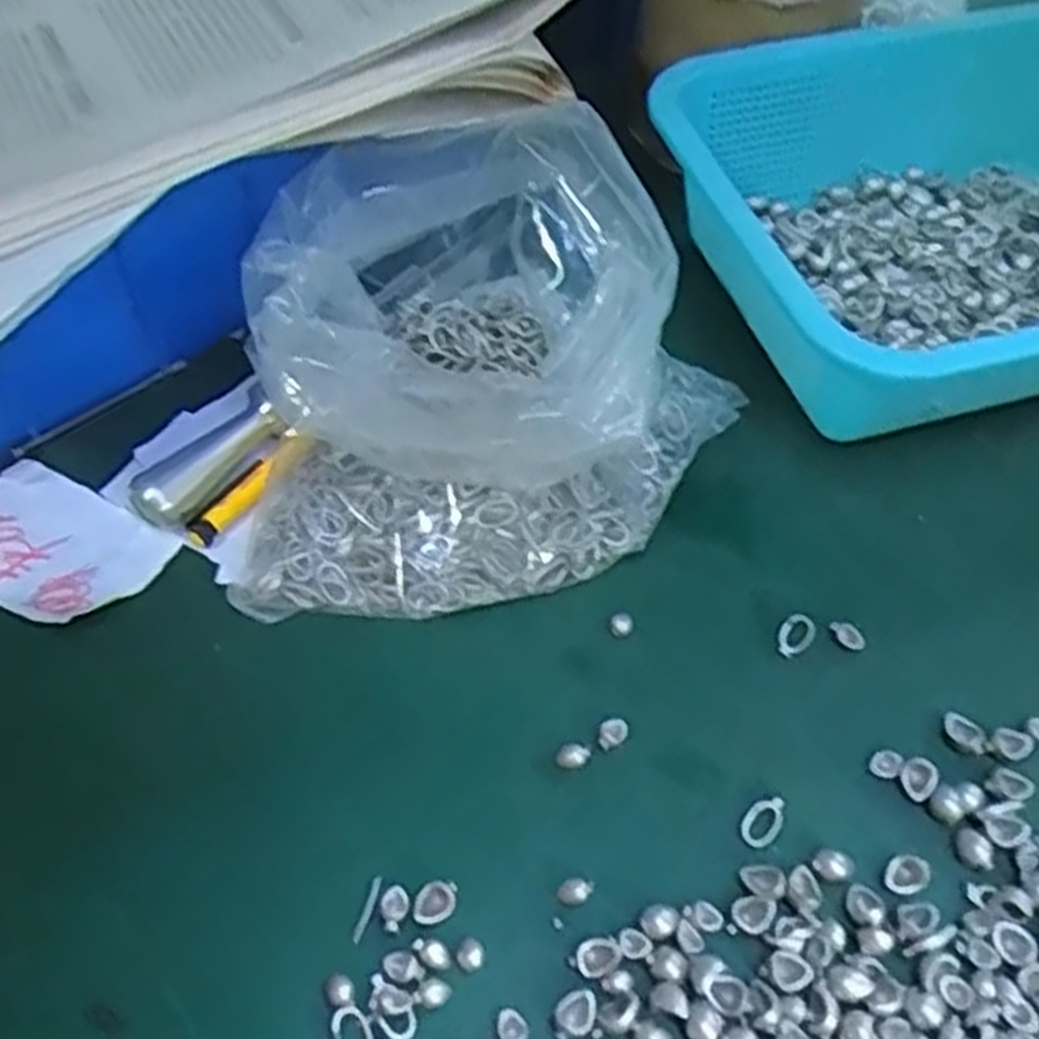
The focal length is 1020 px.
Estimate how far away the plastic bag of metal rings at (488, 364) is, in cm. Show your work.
Edges: (491, 121), (491, 604)
Actual size ≈ 16.7 cm
Apparent size = 604 − 121 = 483 px
Depth = focal length × actual size / apparent size = 1020 × 16.7 / 483 = 35.3 cm
